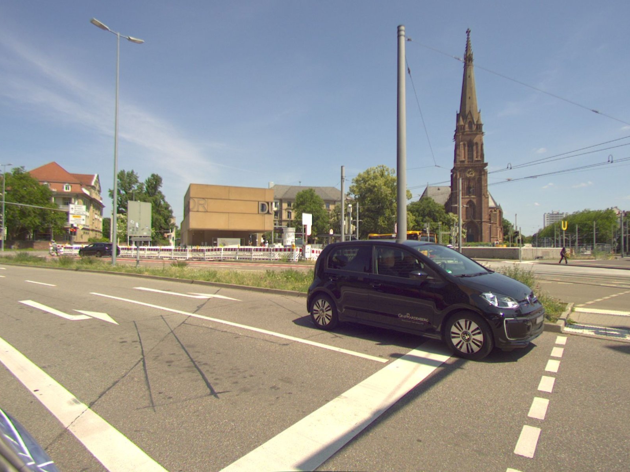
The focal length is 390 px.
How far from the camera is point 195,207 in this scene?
138 ft

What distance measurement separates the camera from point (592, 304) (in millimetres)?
9747

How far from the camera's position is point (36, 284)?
14718 millimetres

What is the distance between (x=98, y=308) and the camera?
9.11m

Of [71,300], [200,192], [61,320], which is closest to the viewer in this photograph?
[61,320]

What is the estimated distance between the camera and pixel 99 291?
12184mm

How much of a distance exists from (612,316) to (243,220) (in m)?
38.6

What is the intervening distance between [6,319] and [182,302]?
3431mm

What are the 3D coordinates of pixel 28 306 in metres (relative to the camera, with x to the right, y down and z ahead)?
(-6.73, 1.62, 9.42)

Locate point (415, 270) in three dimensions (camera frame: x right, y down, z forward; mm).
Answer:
(1380, 456, 5378)

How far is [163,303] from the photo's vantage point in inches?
382

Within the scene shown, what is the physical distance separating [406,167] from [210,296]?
6280 mm

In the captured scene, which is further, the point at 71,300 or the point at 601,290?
the point at 601,290

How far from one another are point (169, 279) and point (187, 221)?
101 ft

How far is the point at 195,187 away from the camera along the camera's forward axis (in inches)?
1654

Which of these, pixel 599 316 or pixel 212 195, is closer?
pixel 599 316

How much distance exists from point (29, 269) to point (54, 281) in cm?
1015

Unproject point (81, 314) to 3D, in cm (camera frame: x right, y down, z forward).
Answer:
(-484, 159, 829)

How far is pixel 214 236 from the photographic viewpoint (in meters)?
46.0

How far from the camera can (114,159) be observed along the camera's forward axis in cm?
2059

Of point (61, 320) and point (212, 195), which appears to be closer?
point (61, 320)

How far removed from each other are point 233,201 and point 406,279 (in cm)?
3870

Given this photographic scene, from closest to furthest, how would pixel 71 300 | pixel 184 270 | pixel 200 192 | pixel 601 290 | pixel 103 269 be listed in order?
pixel 71 300
pixel 601 290
pixel 184 270
pixel 103 269
pixel 200 192
